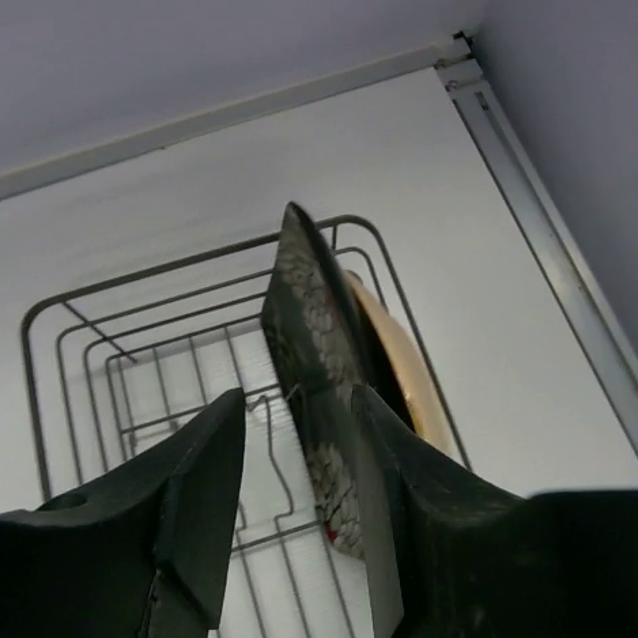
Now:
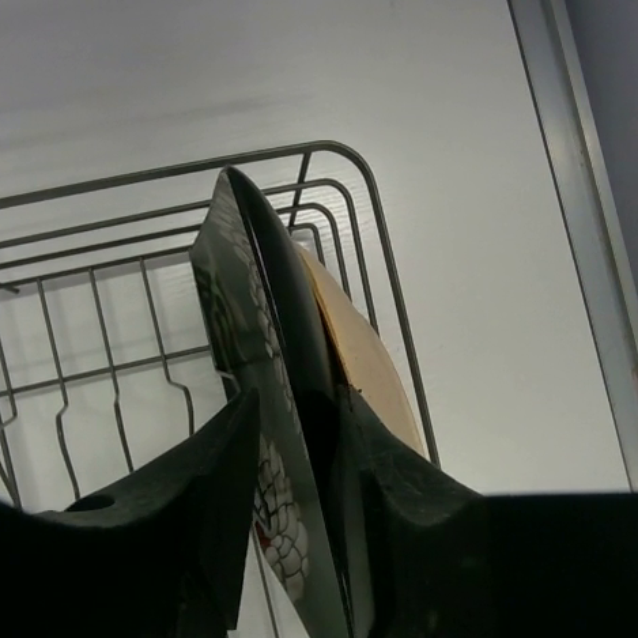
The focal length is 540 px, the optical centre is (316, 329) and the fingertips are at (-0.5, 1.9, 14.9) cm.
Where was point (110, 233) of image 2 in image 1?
[204, 300]
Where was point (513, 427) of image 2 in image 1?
[534, 440]
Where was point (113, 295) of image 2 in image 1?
[206, 359]
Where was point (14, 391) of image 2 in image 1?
[135, 428]
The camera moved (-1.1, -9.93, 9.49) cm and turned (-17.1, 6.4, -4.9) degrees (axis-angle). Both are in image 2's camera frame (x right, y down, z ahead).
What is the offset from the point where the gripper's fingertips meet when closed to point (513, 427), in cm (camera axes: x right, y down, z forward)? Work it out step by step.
Match in image 1: (534, 440)
Lens distortion: small
Corrected for the turn = (534, 440) rotated by (17.1, -6.4, 4.9) degrees = (460, 291)
Shift in y = 291 - 427 = -136 px
Pixels from centre = 291 - 329 = -38 px
Depth = (focal length * move down - pixels from centre * move ahead) / shift = (540 * (-9.93) - (-38) * 9.49) / (-136) = (-5362.2 - (-360.62)) / (-136) = -5001.58 / (-136) = 36.8 cm
Right of the camera = (x - centre x) * depth / focal length = (513 - 316) * 36.8 / 540 = 13.4 cm
Down from the camera = (y - centre y) * depth / focal length = (427 - 329) * 36.8 / 540 = 6.7 cm
Offset = (right, down, depth) - fingertips = (13.4, 6.7, 36.8) - (-0.5, 1.9, 14.9) = (13.9, 4.8, 21.9) cm
Between the fingers? no
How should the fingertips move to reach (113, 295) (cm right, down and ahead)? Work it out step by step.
Match in image 1: (206, 359)
Lens distortion: small
Corrected for the turn = (206, 359) rotated by (17.1, -6.4, 4.9) degrees = (141, 181)
Shift in y = 181 - 295 = -114 px
Pixels from centre = 181 - 329 = -148 px
Depth = (focal length * move down - pixels from centre * move ahead) / shift = (540 * (-9.93) - (-148) * 9.49) / (-114) = (-5362.2 - (-1404.52)) / (-114) = -3957.68 / (-114) = 34.7 cm
Right of the camera = (x - centre x) * depth / focal length = (113 - 316) * 34.7 / 540 = -13.0 cm
Down from the camera = (y - centre y) * depth / focal length = (295 - 329) * 34.7 / 540 = -2.2 cm
Offset = (right, down, depth) - fingertips = (-13.0, -2.2, 34.7) - (-0.5, 1.9, 14.9) = (-12.5, -4.1, 19.8) cm
Between the fingers? no
